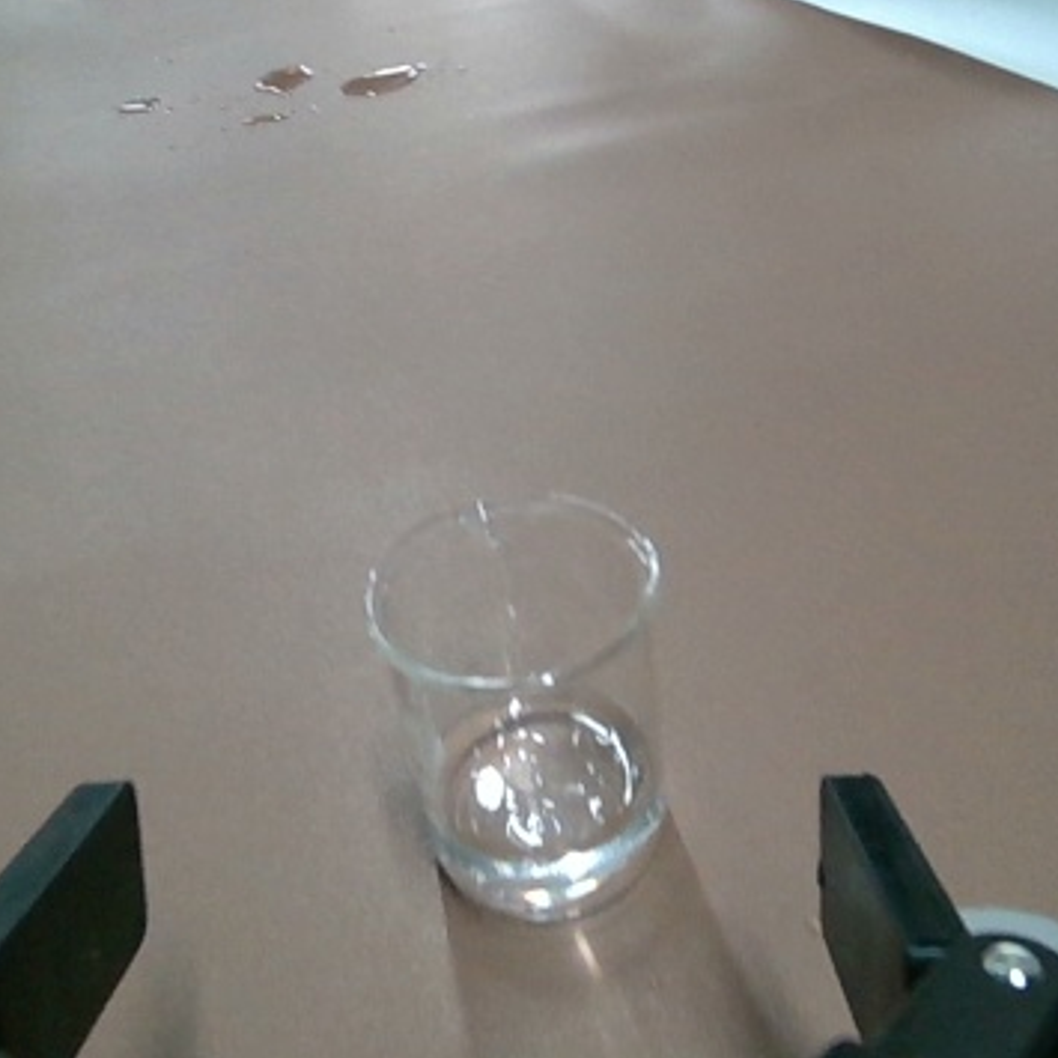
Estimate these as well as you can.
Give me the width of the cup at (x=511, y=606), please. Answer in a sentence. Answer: The span of the cup at (x=511, y=606) from edge to edge is 4.6 centimetres.
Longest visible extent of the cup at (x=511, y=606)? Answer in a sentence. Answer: In the real world, the longest dimension of the cup at (x=511, y=606) is about 7.3 centimetres.
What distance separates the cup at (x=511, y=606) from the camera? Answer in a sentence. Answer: In camera coordinates, the cup at (x=511, y=606) has a depth of 22.3 centimetres.
